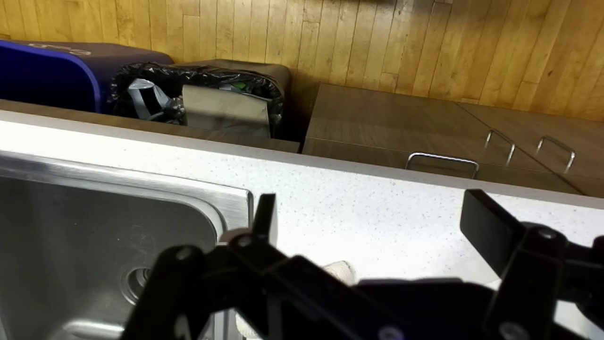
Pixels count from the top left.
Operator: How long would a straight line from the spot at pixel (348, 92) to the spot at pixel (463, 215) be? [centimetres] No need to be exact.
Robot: roughly 94 centimetres
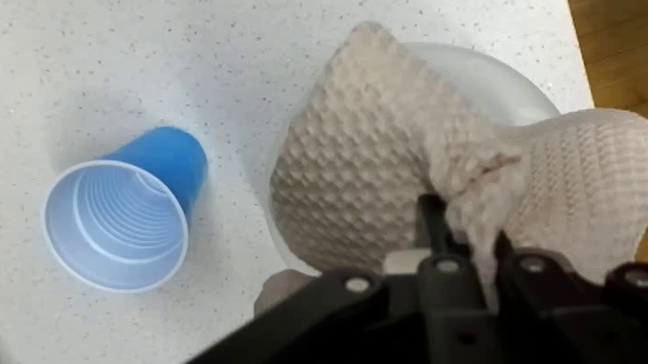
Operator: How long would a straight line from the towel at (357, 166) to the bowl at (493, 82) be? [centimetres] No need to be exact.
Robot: roughly 29 centimetres
